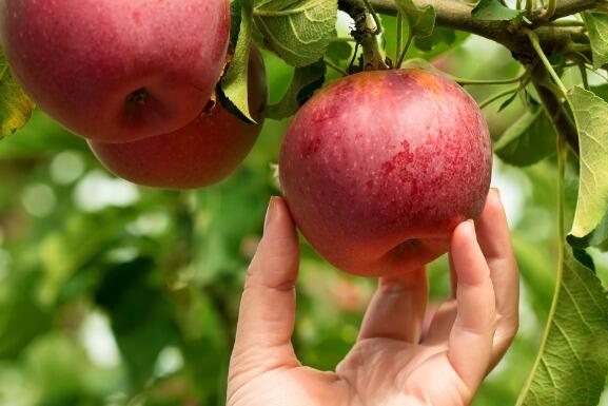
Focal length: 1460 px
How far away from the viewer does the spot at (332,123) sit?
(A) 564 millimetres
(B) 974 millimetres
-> A
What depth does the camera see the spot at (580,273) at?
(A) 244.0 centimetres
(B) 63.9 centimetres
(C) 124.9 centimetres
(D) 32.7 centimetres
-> B
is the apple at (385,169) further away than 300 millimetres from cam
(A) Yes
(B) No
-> A
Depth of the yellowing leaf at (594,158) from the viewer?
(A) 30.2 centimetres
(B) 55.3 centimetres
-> B
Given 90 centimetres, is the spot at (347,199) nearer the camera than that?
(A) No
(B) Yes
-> B
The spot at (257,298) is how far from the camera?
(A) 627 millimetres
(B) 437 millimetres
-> A
